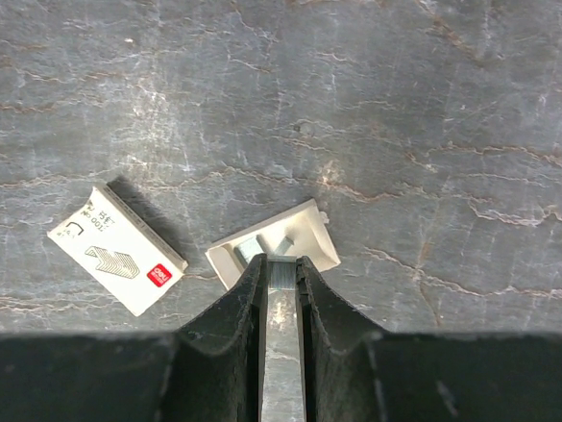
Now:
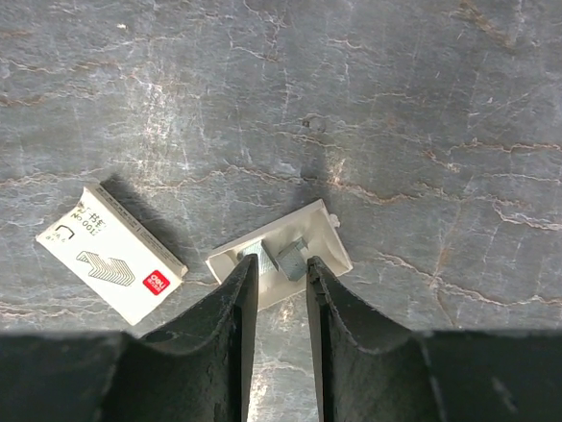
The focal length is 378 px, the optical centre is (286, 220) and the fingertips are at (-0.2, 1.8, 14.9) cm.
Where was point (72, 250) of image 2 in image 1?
[81, 245]
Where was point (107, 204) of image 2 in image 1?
[114, 202]
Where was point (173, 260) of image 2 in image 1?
[174, 255]
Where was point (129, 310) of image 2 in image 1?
[133, 303]
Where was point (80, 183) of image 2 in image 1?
[88, 183]
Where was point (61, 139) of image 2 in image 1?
[70, 143]
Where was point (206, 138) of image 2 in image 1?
[205, 142]
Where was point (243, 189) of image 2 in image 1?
[240, 189]
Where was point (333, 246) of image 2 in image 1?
[322, 242]
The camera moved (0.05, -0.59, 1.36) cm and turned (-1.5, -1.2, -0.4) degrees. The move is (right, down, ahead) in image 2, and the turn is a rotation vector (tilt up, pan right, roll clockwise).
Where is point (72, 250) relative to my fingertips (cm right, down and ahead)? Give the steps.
Same point in image 1: (81, 245)
Lens distortion: small
Corrected for the turn = (81, 245) rotated by (1.5, 1.2, 0.4) degrees = (91, 233)
Shift in x = 91 - 72 = 19 px
Pixels from centre = 91 - 286 = -195 px
Depth = (focal length * move right - pixels from centre * move ahead) / shift = (378 * 0.05 - (-195) * 1.36) / 19 = (18.9 - (-265.2)) / 19 = 284.1 / 19 = 15.0 cm
Right of the camera = (x - centre x) * depth / focal length = (72 - 286) * 15.0 / 378 = -8.5 cm
Down from the camera = (y - centre y) * depth / focal length = (250 - 220) * 15.0 / 378 = 1.2 cm
From the fingertips = (right, down, depth) - fingertips = (-8.5, 1.2, 15.0) - (-0.2, 1.8, 14.9) = (-8.3, -0.6, 0.1) cm
Is that point where the fingertips would close? no
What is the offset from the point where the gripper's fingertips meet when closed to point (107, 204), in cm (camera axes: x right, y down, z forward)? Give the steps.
Same point in image 1: (114, 202)
Lens distortion: small
Corrected for the turn = (114, 202) rotated by (1.5, 1.2, 0.4) degrees = (123, 191)
Shift in x = 123 - 107 = 16 px
Pixels from centre = 123 - 286 = -163 px
Depth = (focal length * move right - pixels from centre * move ahead) / shift = (378 * 0.05 - (-163) * 1.36) / 16 = (18.9 - (-221.68)) / 16 = 240.58 / 16 = 15.0 cm
Right of the camera = (x - centre x) * depth / focal length = (107 - 286) * 15.0 / 378 = -7.1 cm
Down from the camera = (y - centre y) * depth / focal length = (204 - 220) * 15.0 / 378 = -0.6 cm
From the fingertips = (right, down, depth) - fingertips = (-7.1, -0.6, 15.0) - (-0.2, 1.8, 14.9) = (-6.9, -2.4, 0.1) cm
Is that point where the fingertips would close? no
